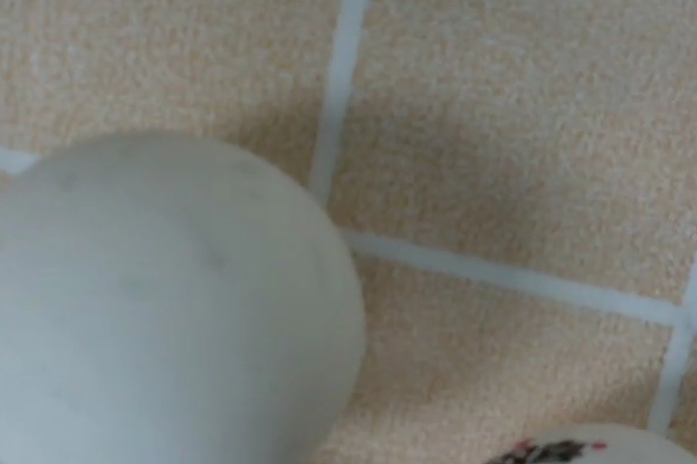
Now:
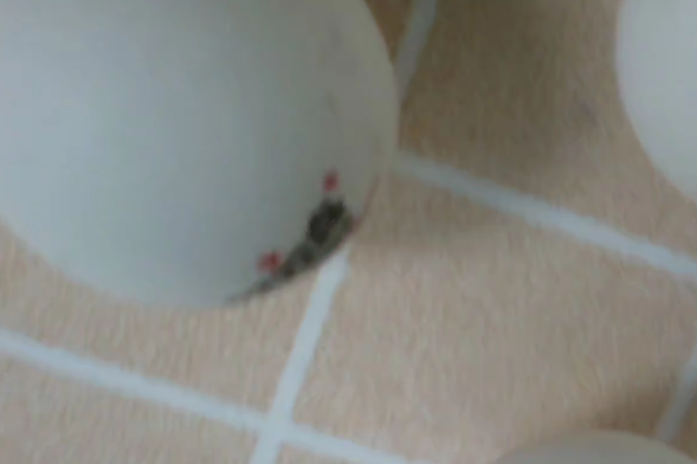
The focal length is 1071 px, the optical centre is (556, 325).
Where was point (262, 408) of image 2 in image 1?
out of view
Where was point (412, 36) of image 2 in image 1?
out of view
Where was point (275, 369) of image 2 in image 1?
out of view
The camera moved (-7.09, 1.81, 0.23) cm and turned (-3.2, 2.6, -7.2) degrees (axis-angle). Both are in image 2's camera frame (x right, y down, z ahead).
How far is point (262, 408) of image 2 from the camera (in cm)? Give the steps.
Match in image 1: out of view, so can't triangulate
Depth ≈ 13.9 cm
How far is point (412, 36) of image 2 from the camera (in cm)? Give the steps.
Match in image 1: out of view, so can't triangulate
Depth ≈ 12.5 cm
